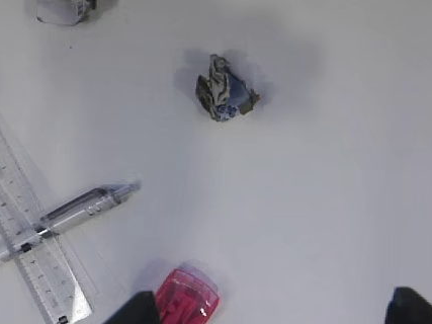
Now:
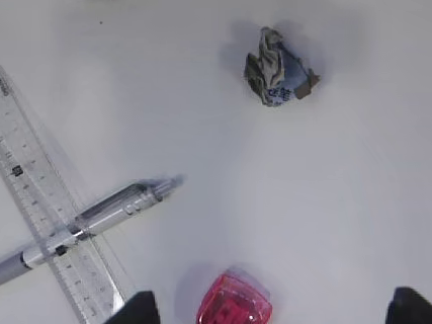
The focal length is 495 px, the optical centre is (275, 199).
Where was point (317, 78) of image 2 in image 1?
[257, 97]
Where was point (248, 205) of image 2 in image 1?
[199, 207]
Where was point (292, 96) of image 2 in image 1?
[238, 113]
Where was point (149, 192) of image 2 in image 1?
[109, 195]
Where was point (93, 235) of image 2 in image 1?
[57, 234]
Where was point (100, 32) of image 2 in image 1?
[69, 55]
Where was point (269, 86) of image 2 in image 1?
[216, 103]
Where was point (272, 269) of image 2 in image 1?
[220, 265]
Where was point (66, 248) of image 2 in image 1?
[31, 245]
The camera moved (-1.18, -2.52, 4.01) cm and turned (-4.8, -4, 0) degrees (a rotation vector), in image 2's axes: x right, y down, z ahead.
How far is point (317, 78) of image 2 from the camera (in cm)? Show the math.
Same point in image 1: (257, 97)
Lens distortion: small
Without the rotation = (257, 97) rotated by (4.8, 4, 0) degrees = (292, 53)
Shift in x = 292 - 317 = -25 px
Pixels from centre = 292 - 275 = 17 px
Depth = (focal length * move right - pixels from centre * move ahead) / shift = (495 * (-1.18) - 17 * 4.01) / (-25) = (-584.1 - 68.17) / (-25) = -652.27 / (-25) = 26.1 cm
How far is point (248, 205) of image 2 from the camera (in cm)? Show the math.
Same point in image 1: (199, 207)
Lens distortion: small
Without the rotation = (199, 207) rotated by (4.8, 4, 0) degrees = (234, 166)
Shift in y = 166 - 205 = -39 px
Pixels from centre = 166 - 199 = -33 px
Depth = (focal length * move down - pixels from centre * move ahead) / shift = (495 * (-2.52) - (-33) * 4.01) / (-39) = (-1247.4 - (-132.33)) / (-39) = -1115.07 / (-39) = 28.6 cm
